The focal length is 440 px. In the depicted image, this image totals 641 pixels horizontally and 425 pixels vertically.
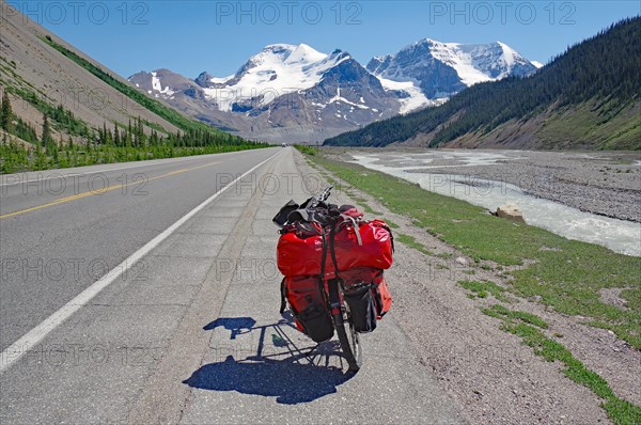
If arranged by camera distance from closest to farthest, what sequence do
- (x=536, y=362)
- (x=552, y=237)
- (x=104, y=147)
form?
(x=536, y=362) → (x=552, y=237) → (x=104, y=147)

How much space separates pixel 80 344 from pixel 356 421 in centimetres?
283

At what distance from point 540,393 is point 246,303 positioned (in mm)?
3457

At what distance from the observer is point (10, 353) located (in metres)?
4.11

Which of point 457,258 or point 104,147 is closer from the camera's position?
point 457,258

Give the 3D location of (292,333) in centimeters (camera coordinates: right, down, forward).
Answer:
(-32, 136, 494)

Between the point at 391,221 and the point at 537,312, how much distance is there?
7474mm

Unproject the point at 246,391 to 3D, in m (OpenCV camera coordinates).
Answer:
(-0.63, 1.53, 3.76)

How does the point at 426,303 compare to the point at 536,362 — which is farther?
the point at 426,303

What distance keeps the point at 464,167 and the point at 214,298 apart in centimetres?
5376

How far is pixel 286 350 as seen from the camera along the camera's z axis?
4.56 m

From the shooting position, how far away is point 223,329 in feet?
16.0

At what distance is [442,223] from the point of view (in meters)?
14.5

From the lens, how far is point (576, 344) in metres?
5.73

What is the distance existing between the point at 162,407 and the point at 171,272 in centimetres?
355

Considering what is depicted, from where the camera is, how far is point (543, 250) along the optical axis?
38.3ft

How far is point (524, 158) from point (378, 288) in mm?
75571

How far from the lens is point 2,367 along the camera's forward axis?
3875 mm

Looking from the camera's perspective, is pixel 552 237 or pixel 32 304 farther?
pixel 552 237

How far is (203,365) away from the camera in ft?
13.5

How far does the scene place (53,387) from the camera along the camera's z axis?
3648mm

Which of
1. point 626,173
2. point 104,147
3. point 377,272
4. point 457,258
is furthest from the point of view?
point 104,147

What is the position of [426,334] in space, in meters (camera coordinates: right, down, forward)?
(1.24, 1.43, 5.16)
